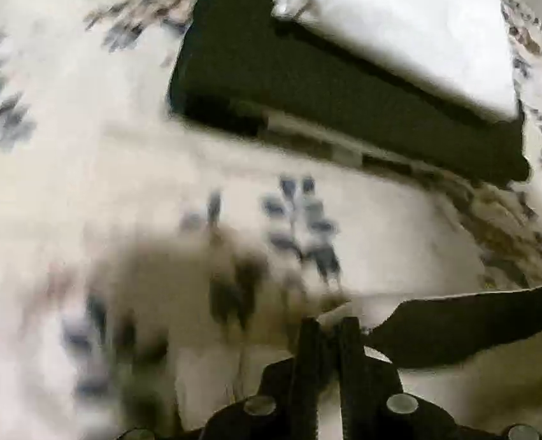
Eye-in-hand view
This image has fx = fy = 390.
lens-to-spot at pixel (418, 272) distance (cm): 34.3
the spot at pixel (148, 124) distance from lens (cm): 31.6
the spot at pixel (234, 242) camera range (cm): 29.5
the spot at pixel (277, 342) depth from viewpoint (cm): 27.1
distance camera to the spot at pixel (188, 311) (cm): 26.0
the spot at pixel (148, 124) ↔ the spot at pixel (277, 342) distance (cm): 20.5
